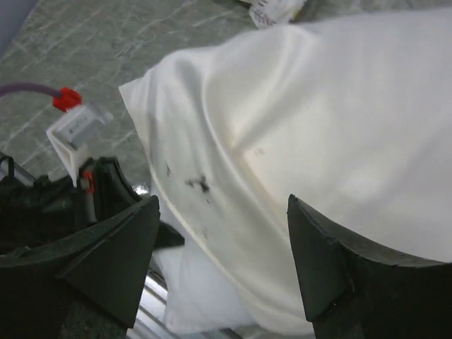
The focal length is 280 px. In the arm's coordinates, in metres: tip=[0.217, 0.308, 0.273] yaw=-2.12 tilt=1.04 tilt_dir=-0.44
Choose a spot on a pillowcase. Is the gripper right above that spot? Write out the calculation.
Pillowcase: at (318, 120)
Going straight down, the gripper lands at: (245, 206)
Offset right in the picture ≈ 0.062 m
Offset up in the picture ≈ 0.071 m
Picture right, in the arm's axes = (cos(yaw), sin(yaw)) = (cos(-2.12), sin(-2.12)) = (-0.522, -0.853)
Picture up, in the arm's axes = (-sin(yaw), cos(yaw)) = (0.853, -0.522)
Move = offset right * picture right + offset up * picture up = 0.062 * (-0.522, -0.853) + 0.071 * (0.853, -0.522) = (0.028, -0.090) m
New position = tip + move = (0.217, 0.308) + (0.028, -0.090) = (0.245, 0.218) m
Length of the move = sqrt(0.028^2 + (-0.090)^2) = 0.094 m
Lined up (within 0.02 m)? 0.094 >= 0.02, so no
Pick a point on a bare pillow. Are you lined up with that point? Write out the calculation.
Bare pillow: at (191, 300)
Going straight down, the gripper lands at: (245, 206)
Offset right in the picture ≈ -0.068 m
Offset up in the picture ≈ -0.097 m
Picture right, in the arm's axes = (cos(yaw), sin(yaw)) = (cos(-2.12), sin(-2.12)) = (-0.522, -0.853)
Picture up, in the arm's axes = (-sin(yaw), cos(yaw)) = (0.853, -0.522)
Move = offset right * picture right + offset up * picture up = -0.068 * (-0.522, -0.853) + (-0.097) * (0.853, -0.522) = (-0.047, 0.109) m
New position = tip + move = (0.217, 0.308) + (-0.047, 0.109) = (0.170, 0.417) m
Length of the move = sqrt((-0.047)^2 + 0.109^2) = 0.119 m
Lined up (within 0.02 m)? 0.119 >= 0.02, so no
